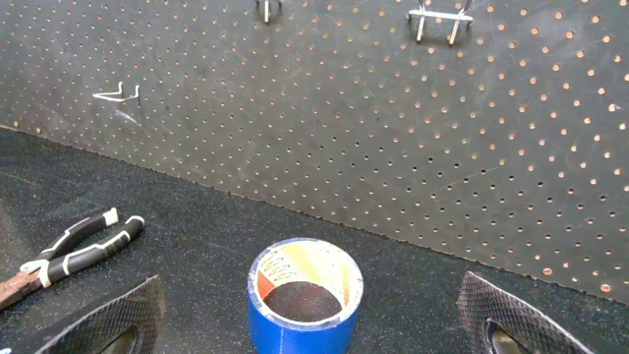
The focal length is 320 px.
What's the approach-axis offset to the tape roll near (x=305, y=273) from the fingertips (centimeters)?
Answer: 15.1cm
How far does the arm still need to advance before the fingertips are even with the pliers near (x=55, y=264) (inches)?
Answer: 5.3in
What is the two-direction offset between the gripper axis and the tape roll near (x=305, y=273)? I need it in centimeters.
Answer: left by 1.0cm / down by 14.7cm
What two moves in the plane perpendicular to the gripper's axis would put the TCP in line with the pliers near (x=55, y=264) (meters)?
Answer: left by 0.229m / down by 0.124m
